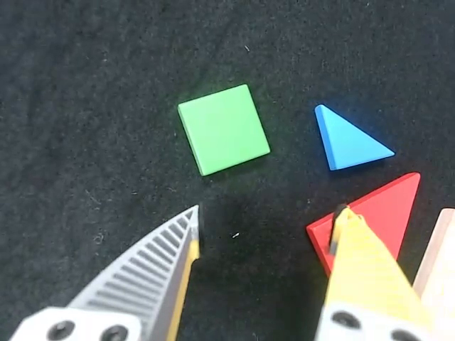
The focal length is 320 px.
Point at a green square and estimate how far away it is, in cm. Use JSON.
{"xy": [222, 123], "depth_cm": 15.2}
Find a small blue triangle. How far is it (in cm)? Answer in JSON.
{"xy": [350, 147], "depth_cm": 16.4}
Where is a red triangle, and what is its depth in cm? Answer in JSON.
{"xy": [386, 207], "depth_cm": 16.3}
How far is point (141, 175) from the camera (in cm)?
15.4
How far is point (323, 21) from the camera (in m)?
0.176
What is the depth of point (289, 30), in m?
0.172
